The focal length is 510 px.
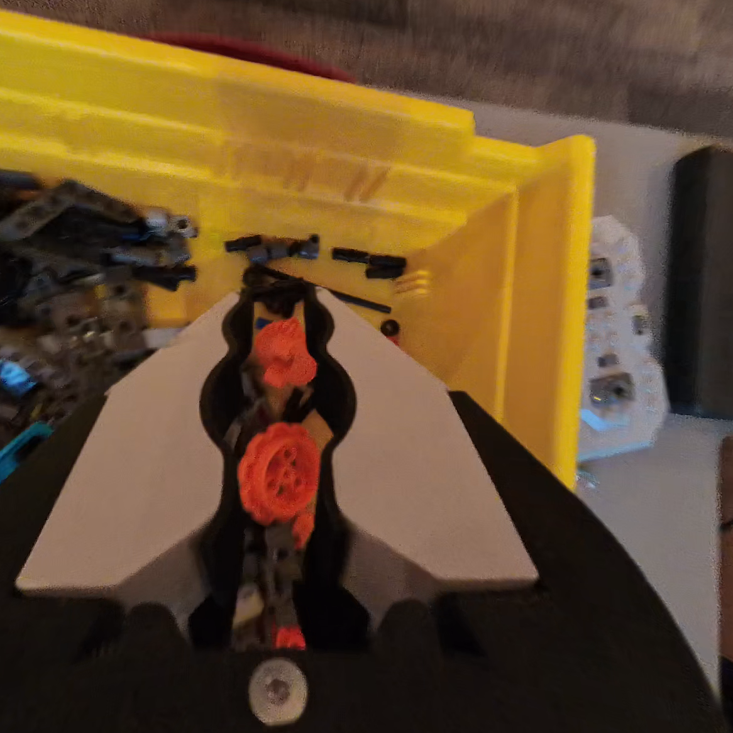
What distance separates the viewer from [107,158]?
151 mm

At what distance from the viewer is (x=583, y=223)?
14.5 centimetres

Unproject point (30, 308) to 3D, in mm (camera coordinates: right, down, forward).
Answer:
(-132, -22, 175)

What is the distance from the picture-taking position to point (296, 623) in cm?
20.2

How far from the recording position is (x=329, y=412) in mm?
105

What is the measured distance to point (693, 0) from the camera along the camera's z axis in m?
1.229

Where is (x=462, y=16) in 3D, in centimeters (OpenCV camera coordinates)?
(18.0, -72.4, 104.9)

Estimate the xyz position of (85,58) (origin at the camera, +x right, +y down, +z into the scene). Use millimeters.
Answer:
(-68, -74, 107)

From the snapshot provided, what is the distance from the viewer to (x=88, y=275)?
0.183m

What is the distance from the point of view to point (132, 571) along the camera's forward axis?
0.062 metres

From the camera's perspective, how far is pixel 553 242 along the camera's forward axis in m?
0.150

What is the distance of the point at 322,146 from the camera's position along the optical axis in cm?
14.4
